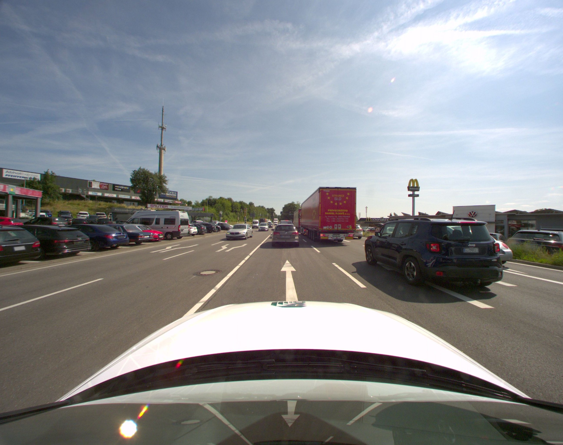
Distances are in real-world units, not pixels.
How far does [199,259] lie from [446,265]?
836 centimetres

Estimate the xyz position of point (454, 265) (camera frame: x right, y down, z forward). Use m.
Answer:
(3.58, 0.92, 4.45)

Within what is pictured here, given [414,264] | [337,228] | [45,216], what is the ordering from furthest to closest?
[45,216] > [337,228] > [414,264]

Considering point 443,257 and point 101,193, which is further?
point 101,193

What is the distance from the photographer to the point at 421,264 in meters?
4.74

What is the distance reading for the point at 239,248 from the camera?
12.6 metres

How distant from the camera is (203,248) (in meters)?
12.7

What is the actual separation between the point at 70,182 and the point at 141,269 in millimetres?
81381

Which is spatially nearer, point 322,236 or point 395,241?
point 395,241

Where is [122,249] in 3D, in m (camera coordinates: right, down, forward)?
(-9.30, 1.60, 12.02)

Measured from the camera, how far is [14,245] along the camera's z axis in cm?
761

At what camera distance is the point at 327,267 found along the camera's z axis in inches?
282

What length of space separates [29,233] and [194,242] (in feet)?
29.7

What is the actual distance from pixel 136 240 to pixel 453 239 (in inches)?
670

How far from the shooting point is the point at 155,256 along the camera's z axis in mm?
9977

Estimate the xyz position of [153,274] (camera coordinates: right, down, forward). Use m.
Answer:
(-3.95, 1.57, 6.31)

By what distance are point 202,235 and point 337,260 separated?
19736 mm

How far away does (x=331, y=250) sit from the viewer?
11379 mm

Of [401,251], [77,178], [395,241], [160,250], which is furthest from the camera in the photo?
[77,178]

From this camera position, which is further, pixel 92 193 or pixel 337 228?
pixel 92 193

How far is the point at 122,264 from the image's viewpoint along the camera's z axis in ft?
25.8

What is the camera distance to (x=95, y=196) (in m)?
65.4

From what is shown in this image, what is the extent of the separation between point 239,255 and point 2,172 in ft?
267
